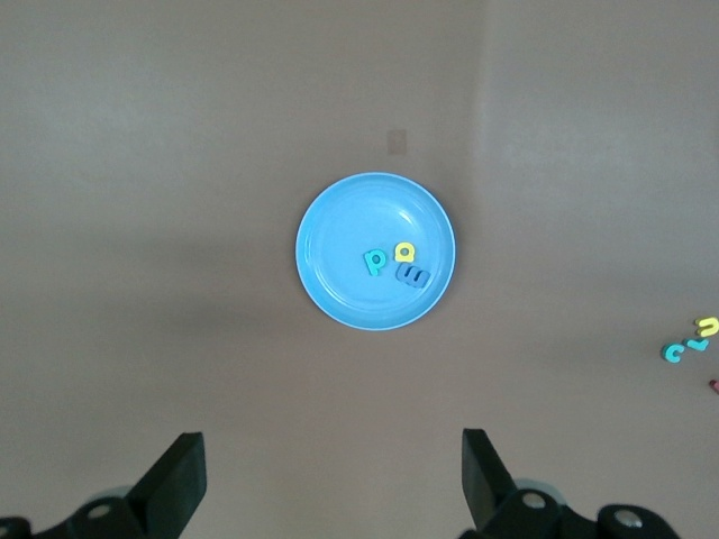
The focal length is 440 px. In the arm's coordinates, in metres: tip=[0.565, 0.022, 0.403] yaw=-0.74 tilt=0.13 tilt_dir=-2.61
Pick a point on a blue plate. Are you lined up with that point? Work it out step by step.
Blue plate: at (361, 277)
Spot straight below the gripper: (366, 258)
Error right in the image ≈ -0.007 m
Error up in the image ≈ -0.027 m
Image right, in the arm's axes = (cos(yaw), sin(yaw)) = (cos(-0.74), sin(-0.74)) = (0.738, -0.674)
Image up, in the arm's axes = (-sin(yaw), cos(yaw)) = (0.674, 0.738)
Move = error right · image right + error up · image up = -0.007 · (0.738, -0.674) + (-0.027) · (0.674, 0.738) = (-0.023, -0.015) m
Target = tip + move = (0.565, 0.022) + (-0.023, -0.015) = (0.542, 0.007) m
Length of the move = √((-0.023)² + (-0.015)²) = 0.027 m
Lined up (within 0.02 m)? 0.027 ≥ 0.02, so no
